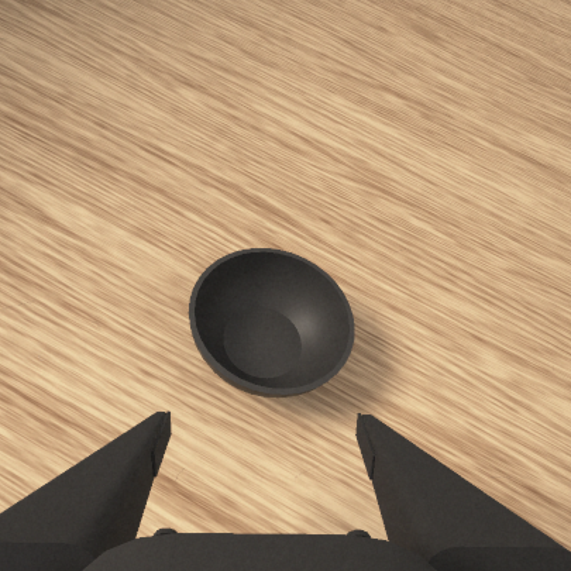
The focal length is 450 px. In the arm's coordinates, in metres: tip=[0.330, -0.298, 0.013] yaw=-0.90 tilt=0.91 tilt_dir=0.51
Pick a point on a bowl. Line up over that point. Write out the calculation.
Bowl: at (271, 322)
Spot straight below the gripper: (229, 477)
Error right in the picture ≈ 0.020 m
Error up in the picture ≈ 0.090 m
Picture right, in the arm's axes = (cos(yaw), sin(yaw)) = (cos(-0.90), sin(-0.90)) = (0.622, -0.783)
Picture up, in the arm's axes = (-sin(yaw), cos(yaw)) = (0.783, 0.622)
Move = error right × picture right + error up × picture up = 0.020 × (0.622, -0.783) + 0.090 × (0.783, 0.622) = (0.083, 0.040) m
New position = tip + move = (0.330, -0.298) + (0.083, 0.040) = (0.413, -0.258) m
Length of the move = √(0.083² + 0.040²) = 0.092 m
Lined up before moving (within 0.02 m)? 0.092 ≥ 0.02, so no
